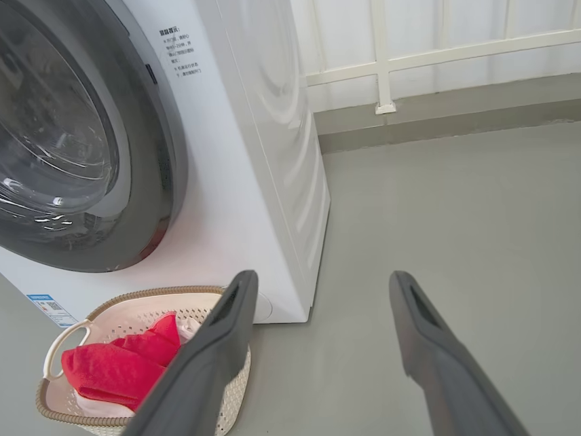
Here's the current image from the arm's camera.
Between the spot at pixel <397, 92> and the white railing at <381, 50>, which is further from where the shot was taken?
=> The spot at pixel <397, 92>, it's more distant.
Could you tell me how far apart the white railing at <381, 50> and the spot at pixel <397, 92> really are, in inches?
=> 8.9 in or so.
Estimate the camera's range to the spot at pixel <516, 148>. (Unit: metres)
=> Somewhere near 0.890 m.
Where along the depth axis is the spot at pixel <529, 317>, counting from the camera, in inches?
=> 19.6 in or so.
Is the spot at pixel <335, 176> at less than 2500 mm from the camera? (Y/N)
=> Y
